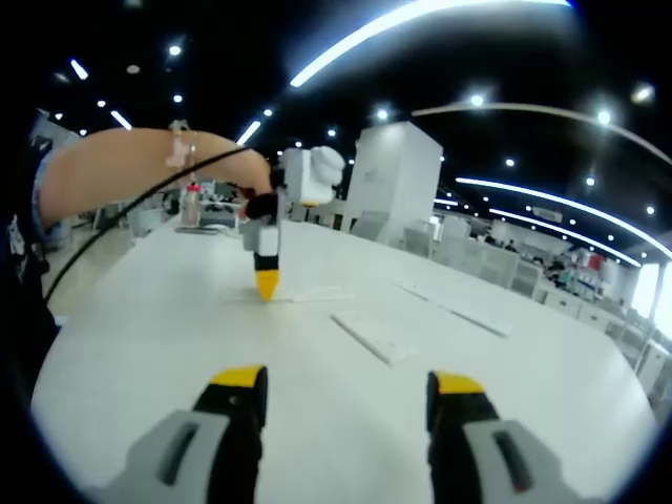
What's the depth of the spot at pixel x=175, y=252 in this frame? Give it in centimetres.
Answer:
38.7
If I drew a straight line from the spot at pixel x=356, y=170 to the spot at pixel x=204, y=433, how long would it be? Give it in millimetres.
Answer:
3740
